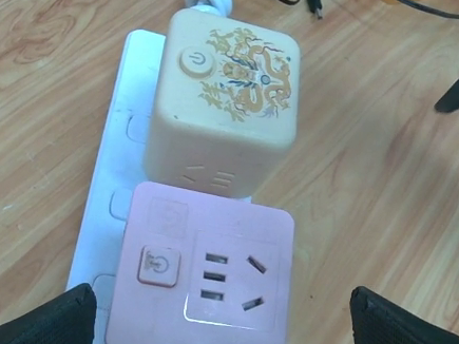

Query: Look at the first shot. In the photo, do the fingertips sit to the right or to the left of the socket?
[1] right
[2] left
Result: 1
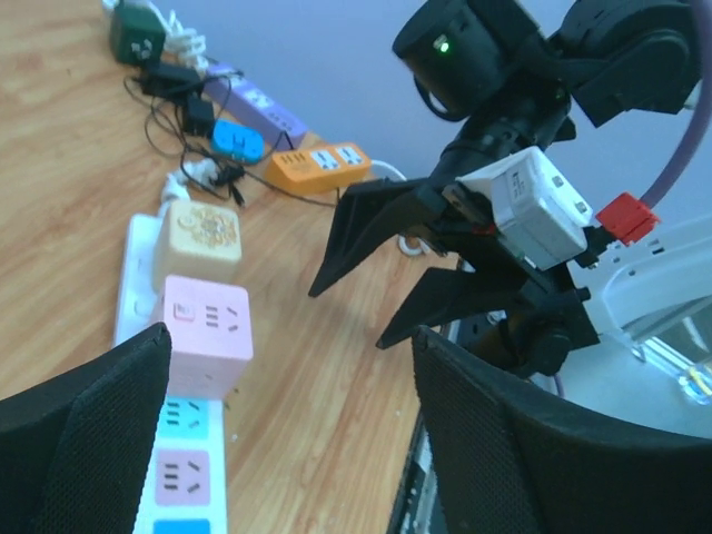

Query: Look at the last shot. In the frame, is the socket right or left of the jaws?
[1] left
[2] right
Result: 1
